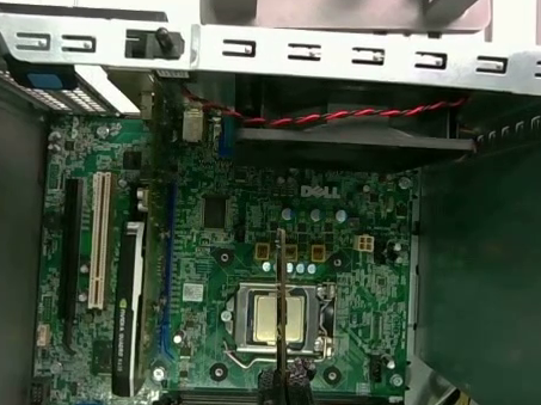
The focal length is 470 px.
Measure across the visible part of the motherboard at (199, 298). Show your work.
Physical size ≈ 24.2 cm
Edge pixels: (40, 289), (407, 311)
Size in the image = √((407 - 40)² + (311 - 289)²) = 368 px
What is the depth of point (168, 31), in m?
0.158
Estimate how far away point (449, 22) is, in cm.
33.3
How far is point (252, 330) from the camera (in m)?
0.305
